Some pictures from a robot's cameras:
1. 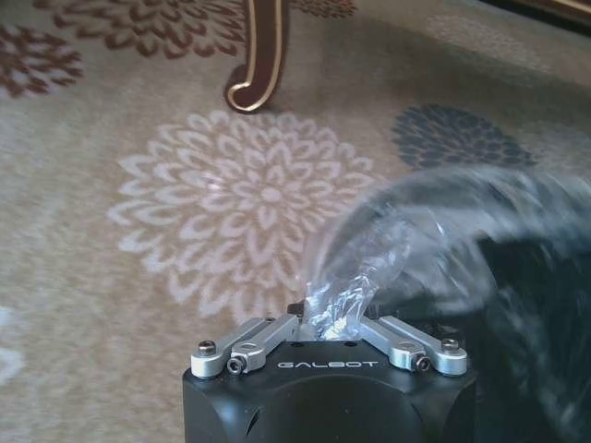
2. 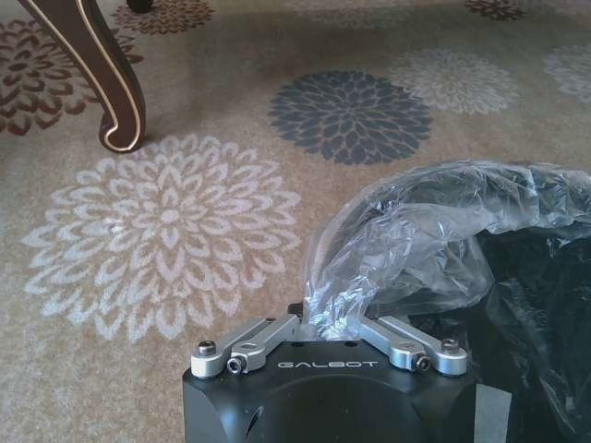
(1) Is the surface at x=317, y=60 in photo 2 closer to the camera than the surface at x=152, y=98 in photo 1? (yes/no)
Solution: no
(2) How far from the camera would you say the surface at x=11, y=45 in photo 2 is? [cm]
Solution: 97.4 centimetres
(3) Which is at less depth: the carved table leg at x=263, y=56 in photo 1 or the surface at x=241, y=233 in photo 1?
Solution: the surface at x=241, y=233 in photo 1
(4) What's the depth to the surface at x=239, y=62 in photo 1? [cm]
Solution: 78.7 centimetres
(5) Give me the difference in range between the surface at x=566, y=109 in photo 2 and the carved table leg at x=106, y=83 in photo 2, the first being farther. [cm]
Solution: 27.7 centimetres
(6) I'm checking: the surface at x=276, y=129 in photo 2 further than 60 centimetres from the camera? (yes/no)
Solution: yes
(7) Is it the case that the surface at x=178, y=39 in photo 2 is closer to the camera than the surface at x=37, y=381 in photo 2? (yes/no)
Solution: no
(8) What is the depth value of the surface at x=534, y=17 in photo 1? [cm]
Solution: 155.9 centimetres
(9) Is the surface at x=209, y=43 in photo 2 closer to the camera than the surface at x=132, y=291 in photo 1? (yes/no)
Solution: no
